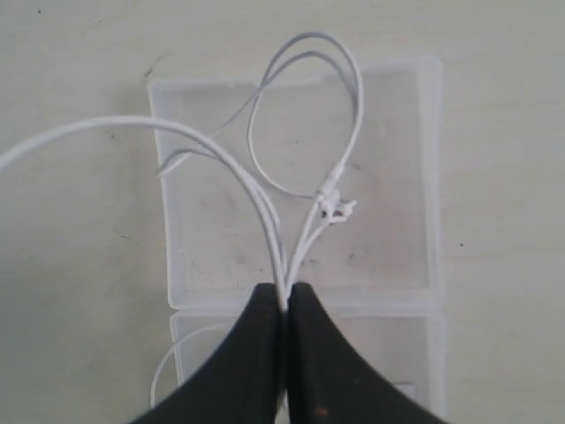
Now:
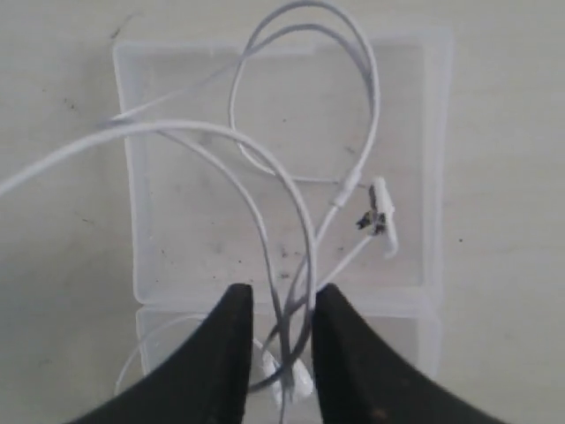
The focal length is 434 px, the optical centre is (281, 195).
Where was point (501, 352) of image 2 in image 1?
[505, 348]
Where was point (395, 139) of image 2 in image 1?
[396, 154]
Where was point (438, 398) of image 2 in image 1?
on the gripper
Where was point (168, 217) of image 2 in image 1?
[196, 231]
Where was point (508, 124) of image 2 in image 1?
[498, 137]
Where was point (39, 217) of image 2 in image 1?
[83, 235]
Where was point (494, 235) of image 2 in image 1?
[492, 238]
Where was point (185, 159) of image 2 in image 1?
[211, 179]
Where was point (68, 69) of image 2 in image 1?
[108, 105]
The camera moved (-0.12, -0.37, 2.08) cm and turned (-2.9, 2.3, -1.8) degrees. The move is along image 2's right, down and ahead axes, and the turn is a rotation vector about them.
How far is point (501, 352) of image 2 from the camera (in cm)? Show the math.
Match in image 1: (505, 348)
Lens distortion: small
With the camera's turn undone = (505, 348) rotated by (2.9, -2.3, 1.8) degrees = (476, 327)
Shift in x = 476 - 501 = -25 px
Pixels from centre = 476 - 281 = 195 px
Depth = (focal length × move right - pixels from centre × move ahead) / shift = (434 × (-0.12) - 195 × 2.08) / (-25) = (-52.08 - 405.6) / (-25) = -457.68 / (-25) = 18.3 cm
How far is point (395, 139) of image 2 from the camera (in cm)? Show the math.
Match in image 1: (396, 154)
Lens distortion: small
With the camera's turn undone = (396, 154) rotated by (2.9, -2.3, 1.8) degrees = (380, 136)
Shift in x = 380 - 395 = -15 px
Pixels from centre = 380 - 281 = 99 px
Depth = (focal length × move right - pixels from centre × move ahead) / shift = (434 × (-0.12) - 99 × 2.08) / (-15) = (-52.08 - 205.92) / (-15) = -258 / (-15) = 17.2 cm
